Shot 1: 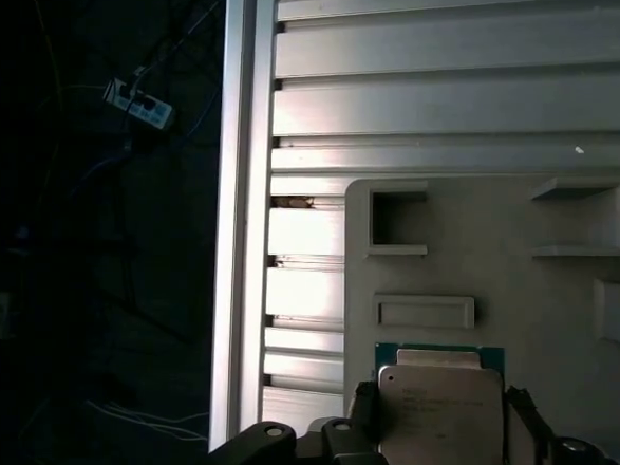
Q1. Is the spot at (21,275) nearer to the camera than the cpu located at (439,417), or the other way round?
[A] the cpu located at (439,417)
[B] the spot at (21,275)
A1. [A]

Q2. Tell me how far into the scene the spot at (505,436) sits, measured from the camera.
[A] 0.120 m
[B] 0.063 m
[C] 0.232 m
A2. [A]

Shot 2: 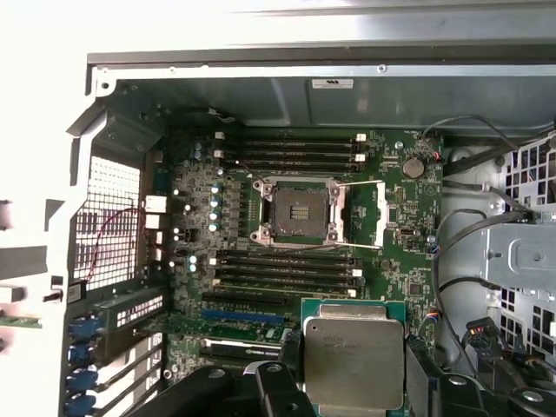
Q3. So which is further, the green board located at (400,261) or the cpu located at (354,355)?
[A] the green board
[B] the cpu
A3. [A]

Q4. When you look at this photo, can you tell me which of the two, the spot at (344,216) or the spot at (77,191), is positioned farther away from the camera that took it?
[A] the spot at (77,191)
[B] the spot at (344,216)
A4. [B]

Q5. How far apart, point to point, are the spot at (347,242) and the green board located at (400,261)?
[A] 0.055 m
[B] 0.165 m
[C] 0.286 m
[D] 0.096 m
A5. [A]

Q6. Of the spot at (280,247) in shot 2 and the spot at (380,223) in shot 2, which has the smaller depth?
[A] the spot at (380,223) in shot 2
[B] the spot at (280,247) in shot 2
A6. [A]

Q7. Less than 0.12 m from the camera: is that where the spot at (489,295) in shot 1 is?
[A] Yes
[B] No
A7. [B]

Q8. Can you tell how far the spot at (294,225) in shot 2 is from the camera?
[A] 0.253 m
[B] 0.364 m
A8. [B]

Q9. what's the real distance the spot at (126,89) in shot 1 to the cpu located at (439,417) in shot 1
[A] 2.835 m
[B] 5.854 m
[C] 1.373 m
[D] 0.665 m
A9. [C]

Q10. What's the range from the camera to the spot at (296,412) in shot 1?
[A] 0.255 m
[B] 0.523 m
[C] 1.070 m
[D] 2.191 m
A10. [A]

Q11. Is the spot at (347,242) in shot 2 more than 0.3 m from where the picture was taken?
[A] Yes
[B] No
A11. [A]

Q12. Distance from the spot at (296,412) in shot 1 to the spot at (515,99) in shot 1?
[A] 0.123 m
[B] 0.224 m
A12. [B]

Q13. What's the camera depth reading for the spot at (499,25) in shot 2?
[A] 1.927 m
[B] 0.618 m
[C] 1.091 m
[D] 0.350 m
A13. [D]

